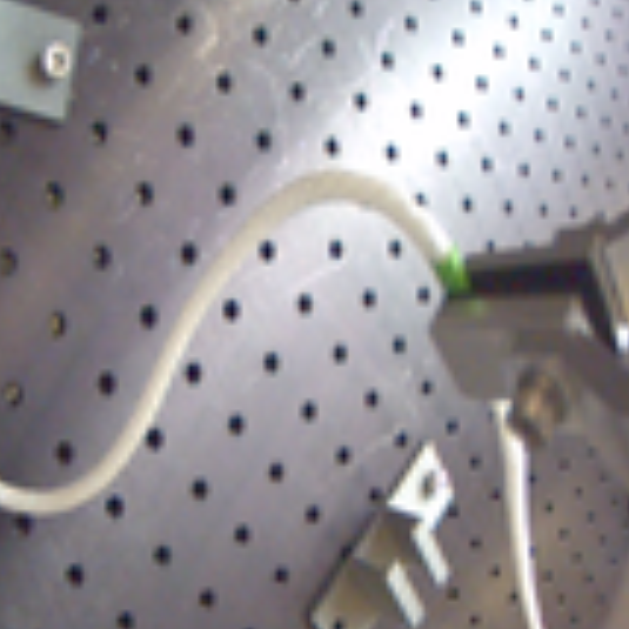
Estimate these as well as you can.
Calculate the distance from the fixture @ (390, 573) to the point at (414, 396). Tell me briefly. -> ~0.072 m
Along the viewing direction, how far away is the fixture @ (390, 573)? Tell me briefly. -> The camera is 0.257 m from the fixture @ (390, 573).
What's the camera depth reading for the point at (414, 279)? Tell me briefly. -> Close to 0.302 m.
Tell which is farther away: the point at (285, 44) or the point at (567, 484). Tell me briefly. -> It's the point at (567, 484).
